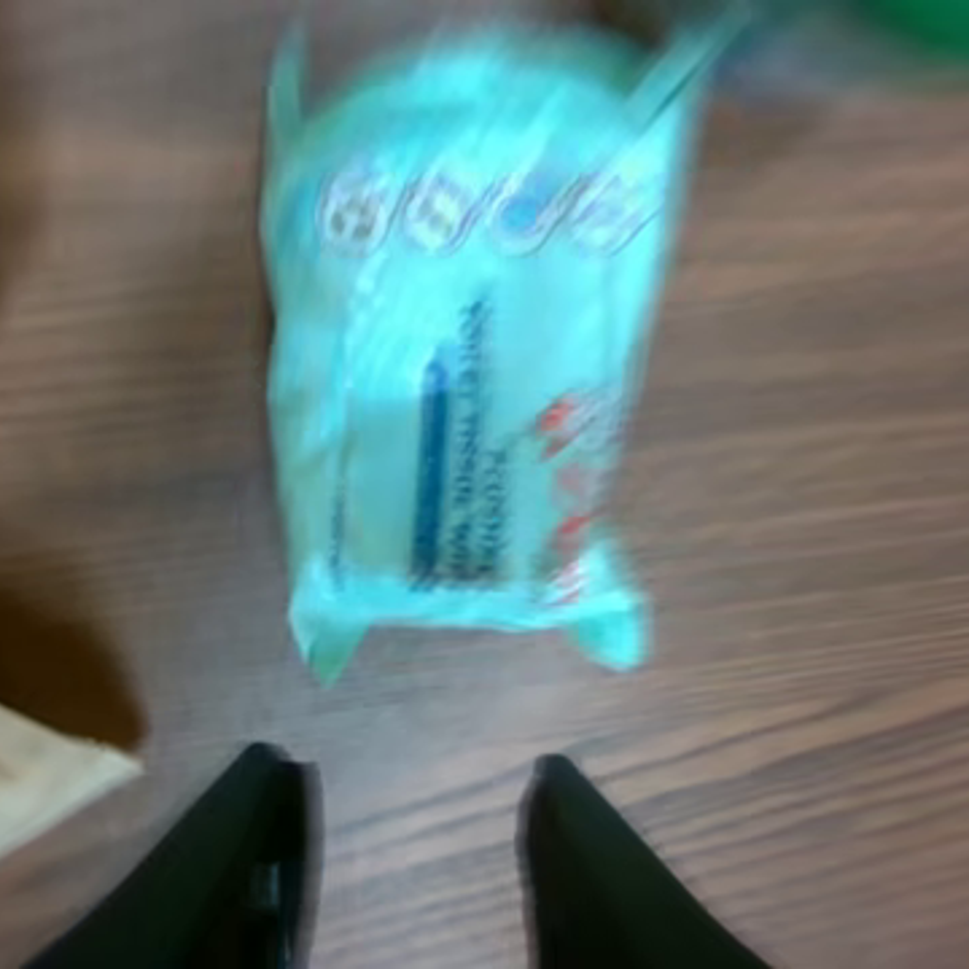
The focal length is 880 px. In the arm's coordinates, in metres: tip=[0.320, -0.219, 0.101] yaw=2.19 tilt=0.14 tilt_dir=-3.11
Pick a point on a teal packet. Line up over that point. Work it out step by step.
Teal packet: pixel (475, 184)
Spot straight below the gripper: (372, 520)
Error right in the image ≈ 0.019 m
Error up in the image ≈ 0.063 m
Image right, in the arm's axes = (cos(yaw), sin(yaw)) = (cos(2.19), sin(2.19)) = (-0.580, 0.814)
Image up, in the arm's axes = (-sin(yaw), cos(yaw)) = (-0.814, -0.580)
Move = error right × image right + error up × image up = 0.019 × (-0.580, 0.814) + 0.063 × (-0.814, -0.580) = (-0.062, -0.021) m
Goal = tip + move = (0.320, -0.219) + (-0.062, -0.021) = (0.258, -0.240) m
Length of the move = √((-0.062)² + (-0.021)²) = 0.065 m
Lined up before moving (within 0.02 m)? 0.065 ≥ 0.02, so no
